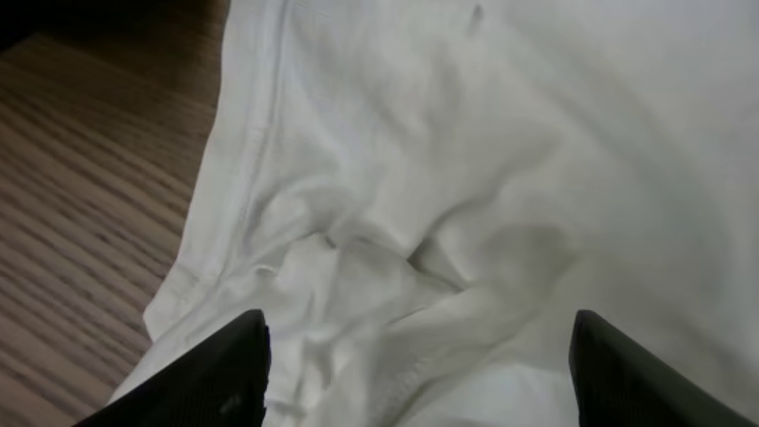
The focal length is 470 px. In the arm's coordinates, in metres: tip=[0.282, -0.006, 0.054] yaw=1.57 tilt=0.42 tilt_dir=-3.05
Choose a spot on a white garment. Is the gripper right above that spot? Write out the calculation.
White garment: at (549, 126)
Where the gripper would land: (428, 259)
Gap right in the image: about 0.040 m
Gap up in the image: about 0.046 m
Image right, in the arm's axes = (cos(yaw), sin(yaw)) = (cos(1.57), sin(1.57)) = (0.001, 1.000)
Image up, in the arm's axes = (-sin(yaw), cos(yaw)) = (-1.000, 0.001)
Move = gap right * image right + gap up * image up = 0.040 * (0.001, 1.000) + 0.046 * (-1.000, 0.001) = (-0.046, 0.040) m
Target = tip + move = (0.282, -0.006) + (-0.046, 0.040) = (0.236, 0.034) m
Length of the move = sqrt((-0.046)^2 + 0.040^2) = 0.061 m
Lined up (within 0.02 m)? 0.061 >= 0.02, so no
